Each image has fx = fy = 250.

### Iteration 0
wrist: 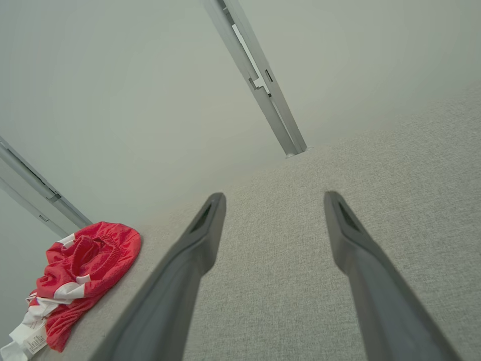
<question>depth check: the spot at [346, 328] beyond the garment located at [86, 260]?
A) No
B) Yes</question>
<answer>A)</answer>

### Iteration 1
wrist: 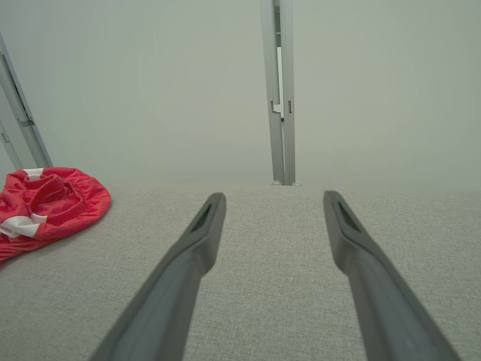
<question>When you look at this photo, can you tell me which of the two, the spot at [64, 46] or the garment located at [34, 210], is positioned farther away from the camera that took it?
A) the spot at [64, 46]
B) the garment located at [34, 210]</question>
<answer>A)</answer>
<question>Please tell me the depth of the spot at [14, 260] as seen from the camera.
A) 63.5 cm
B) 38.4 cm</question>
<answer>B)</answer>
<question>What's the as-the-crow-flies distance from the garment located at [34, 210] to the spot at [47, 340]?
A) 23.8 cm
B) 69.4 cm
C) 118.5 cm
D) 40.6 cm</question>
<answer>A)</answer>
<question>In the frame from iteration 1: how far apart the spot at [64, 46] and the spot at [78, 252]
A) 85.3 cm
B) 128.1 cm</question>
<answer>A)</answer>
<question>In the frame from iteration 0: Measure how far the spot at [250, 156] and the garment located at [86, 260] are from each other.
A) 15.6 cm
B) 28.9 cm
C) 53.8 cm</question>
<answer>C)</answer>

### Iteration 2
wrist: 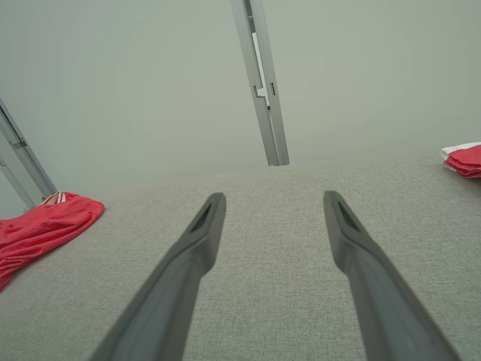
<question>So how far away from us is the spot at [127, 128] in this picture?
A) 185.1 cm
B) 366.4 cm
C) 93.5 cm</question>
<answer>C)</answer>
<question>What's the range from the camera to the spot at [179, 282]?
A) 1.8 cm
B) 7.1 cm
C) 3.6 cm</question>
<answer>B)</answer>
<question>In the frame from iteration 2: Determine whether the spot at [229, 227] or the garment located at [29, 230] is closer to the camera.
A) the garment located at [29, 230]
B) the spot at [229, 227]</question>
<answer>B)</answer>
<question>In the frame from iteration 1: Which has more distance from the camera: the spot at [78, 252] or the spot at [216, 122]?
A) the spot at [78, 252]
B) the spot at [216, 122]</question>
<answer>B)</answer>
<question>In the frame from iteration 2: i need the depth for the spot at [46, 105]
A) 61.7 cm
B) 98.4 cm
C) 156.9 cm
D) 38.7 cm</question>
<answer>B)</answer>
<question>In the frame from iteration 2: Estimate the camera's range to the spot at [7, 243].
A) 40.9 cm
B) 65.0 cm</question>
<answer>A)</answer>
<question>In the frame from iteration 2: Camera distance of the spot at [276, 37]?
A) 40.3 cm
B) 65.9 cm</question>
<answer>B)</answer>
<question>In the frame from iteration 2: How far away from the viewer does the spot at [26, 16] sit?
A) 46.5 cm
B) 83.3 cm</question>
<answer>B)</answer>
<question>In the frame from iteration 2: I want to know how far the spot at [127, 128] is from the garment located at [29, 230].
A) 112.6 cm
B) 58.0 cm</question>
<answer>B)</answer>
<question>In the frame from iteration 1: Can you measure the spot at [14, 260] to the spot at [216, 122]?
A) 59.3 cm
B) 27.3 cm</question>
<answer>A)</answer>
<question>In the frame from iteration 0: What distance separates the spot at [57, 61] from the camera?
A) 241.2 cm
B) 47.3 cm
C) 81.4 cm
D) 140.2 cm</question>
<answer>C)</answer>
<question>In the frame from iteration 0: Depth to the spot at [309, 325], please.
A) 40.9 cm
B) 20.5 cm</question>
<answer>B)</answer>
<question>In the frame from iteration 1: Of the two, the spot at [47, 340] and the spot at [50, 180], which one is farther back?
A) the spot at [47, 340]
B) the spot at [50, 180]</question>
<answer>B)</answer>
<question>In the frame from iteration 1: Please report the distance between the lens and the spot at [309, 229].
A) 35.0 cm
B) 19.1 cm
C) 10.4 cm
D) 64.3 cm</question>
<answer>A)</answer>
